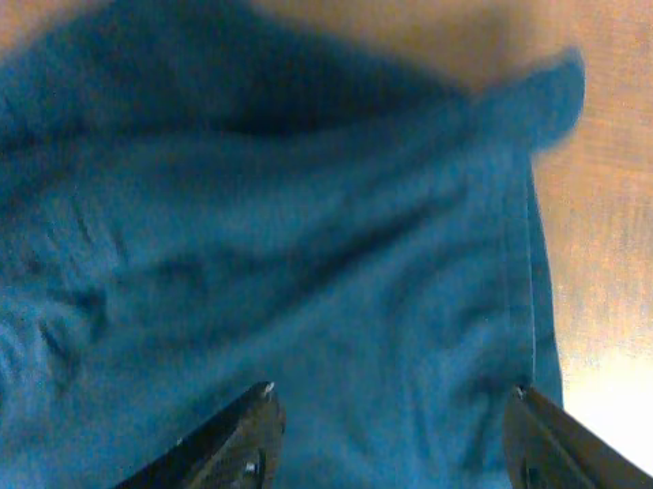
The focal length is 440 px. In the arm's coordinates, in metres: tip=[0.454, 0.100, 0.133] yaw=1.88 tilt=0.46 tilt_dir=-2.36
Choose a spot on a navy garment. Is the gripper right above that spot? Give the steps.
Navy garment: at (248, 206)
Going straight down, the gripper lands at: (449, 307)
Gap right in the picture ≈ -0.103 m
Gap up in the picture ≈ 0.052 m
Picture right, in the arm's axes = (cos(yaw), sin(yaw)) = (cos(1.88), sin(1.88)) = (-0.304, 0.953)
Picture up, in the arm's axes = (-sin(yaw), cos(yaw)) = (-0.953, -0.304)
Move = gap right · picture right + gap up · picture up = -0.103 · (-0.304, 0.953) + 0.052 · (-0.953, -0.304) = (-0.018, -0.114) m
Target = tip + move = (0.454, 0.100) + (-0.018, -0.114) = (0.436, -0.014) m
Distance to move = √((-0.018)² + (-0.114)²) = 0.115 m
Lined up (within 0.02 m)? 0.115 ≥ 0.02, so no
